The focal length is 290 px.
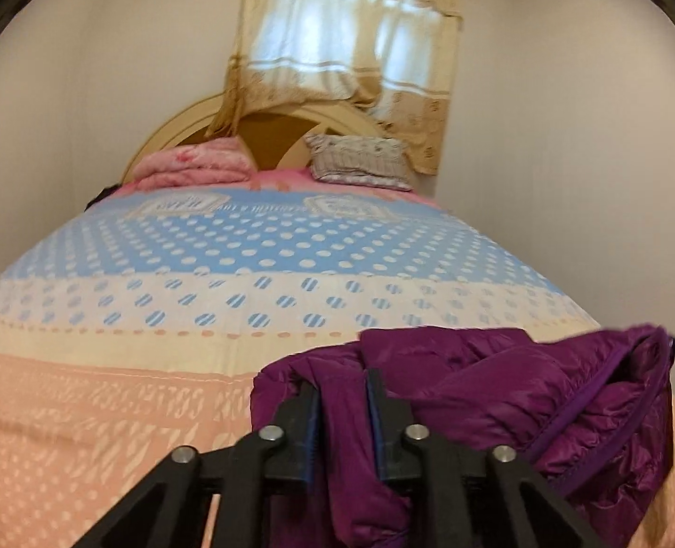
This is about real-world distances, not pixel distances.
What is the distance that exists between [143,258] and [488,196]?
7.110 feet

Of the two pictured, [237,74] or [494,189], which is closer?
[237,74]

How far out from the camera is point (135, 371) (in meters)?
0.257

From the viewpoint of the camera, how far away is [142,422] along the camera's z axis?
204 mm

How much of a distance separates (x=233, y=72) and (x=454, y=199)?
168.4cm

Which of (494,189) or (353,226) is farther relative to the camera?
(494,189)

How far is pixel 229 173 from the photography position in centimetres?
120.9

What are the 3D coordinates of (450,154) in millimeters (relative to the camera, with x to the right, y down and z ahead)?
(778, -854, 1815)

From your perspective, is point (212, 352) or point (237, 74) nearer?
point (212, 352)

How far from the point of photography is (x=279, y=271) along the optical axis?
508mm

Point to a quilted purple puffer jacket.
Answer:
(502, 391)

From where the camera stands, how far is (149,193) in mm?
990

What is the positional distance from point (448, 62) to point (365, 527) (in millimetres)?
2210

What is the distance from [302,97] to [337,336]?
5.117ft

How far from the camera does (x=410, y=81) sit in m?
1.563

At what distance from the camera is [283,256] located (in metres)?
0.565

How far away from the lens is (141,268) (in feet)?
1.492

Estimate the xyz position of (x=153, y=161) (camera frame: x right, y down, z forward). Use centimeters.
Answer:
(-83.8, -54.0, 107.5)
